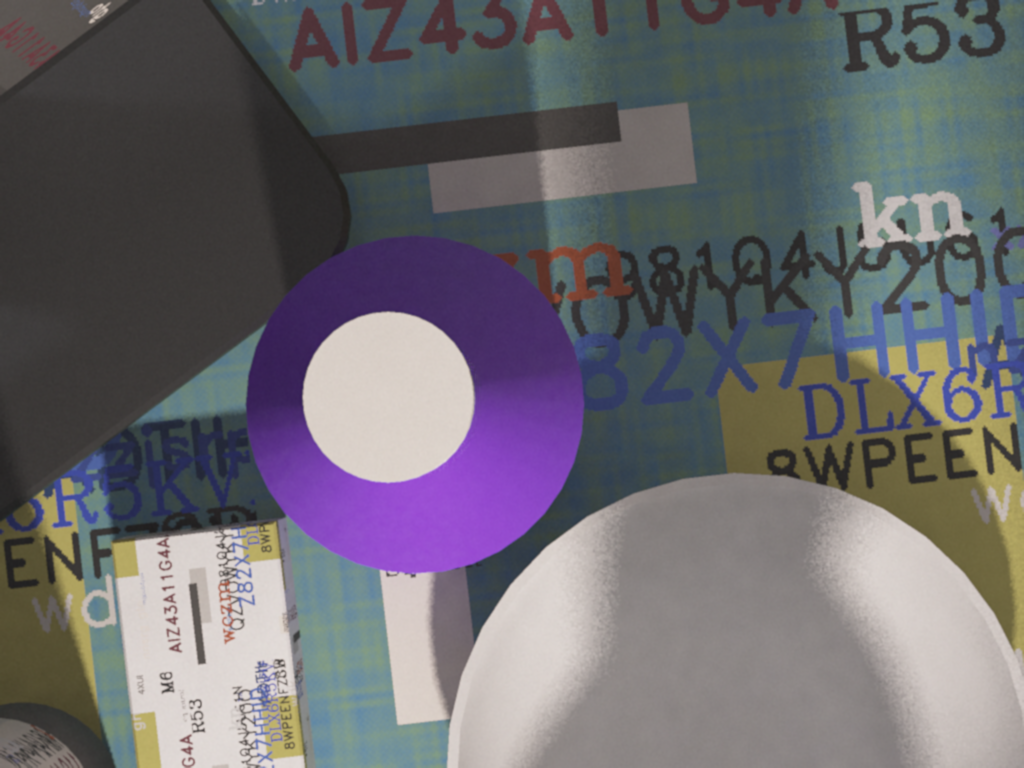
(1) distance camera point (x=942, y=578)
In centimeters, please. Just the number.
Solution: 68
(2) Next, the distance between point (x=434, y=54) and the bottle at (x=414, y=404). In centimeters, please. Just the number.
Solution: 32
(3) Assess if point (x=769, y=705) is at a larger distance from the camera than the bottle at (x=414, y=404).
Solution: yes
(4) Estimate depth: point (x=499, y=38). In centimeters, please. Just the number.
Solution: 72
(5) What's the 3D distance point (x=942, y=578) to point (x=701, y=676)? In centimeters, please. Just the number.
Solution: 8
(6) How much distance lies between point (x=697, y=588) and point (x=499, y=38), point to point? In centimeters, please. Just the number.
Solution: 18
